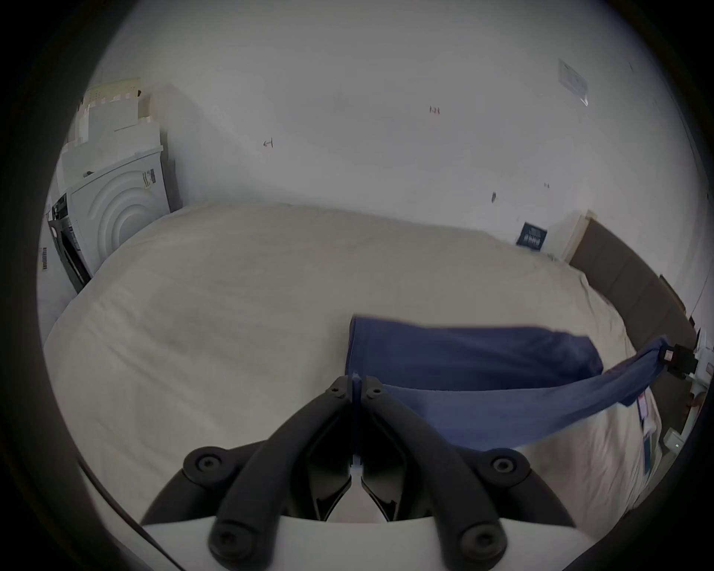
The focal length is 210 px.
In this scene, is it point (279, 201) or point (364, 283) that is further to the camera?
point (279, 201)

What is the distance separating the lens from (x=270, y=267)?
44.2cm

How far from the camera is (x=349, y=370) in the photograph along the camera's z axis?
0.279 m

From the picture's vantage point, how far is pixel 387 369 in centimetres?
27.9

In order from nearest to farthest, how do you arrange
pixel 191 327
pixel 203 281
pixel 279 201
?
1. pixel 191 327
2. pixel 203 281
3. pixel 279 201

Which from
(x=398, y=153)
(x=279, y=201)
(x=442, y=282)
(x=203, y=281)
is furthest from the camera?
(x=279, y=201)

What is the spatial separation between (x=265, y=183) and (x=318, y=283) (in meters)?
0.688

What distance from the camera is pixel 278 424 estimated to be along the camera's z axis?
0.209m

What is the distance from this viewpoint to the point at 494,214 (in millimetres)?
785

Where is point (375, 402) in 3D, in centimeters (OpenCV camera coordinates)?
(0.8, 5.0, 8.2)

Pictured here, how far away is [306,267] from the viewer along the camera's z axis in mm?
458

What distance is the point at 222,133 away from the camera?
25.99 inches

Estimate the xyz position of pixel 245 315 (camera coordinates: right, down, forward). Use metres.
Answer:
(-0.195, 0.050, 0.332)

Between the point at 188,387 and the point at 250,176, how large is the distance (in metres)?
0.899

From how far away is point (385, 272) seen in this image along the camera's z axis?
477 millimetres

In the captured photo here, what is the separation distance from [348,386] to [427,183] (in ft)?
2.805

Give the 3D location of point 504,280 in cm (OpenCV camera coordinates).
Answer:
(43.3, -1.6, 52.4)

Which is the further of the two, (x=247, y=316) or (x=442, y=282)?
(x=442, y=282)

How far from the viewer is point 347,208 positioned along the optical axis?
0.859 meters

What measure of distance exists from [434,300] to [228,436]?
1.386ft

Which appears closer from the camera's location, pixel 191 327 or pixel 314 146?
pixel 191 327

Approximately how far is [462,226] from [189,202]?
1.425m

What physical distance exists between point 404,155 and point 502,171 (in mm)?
427
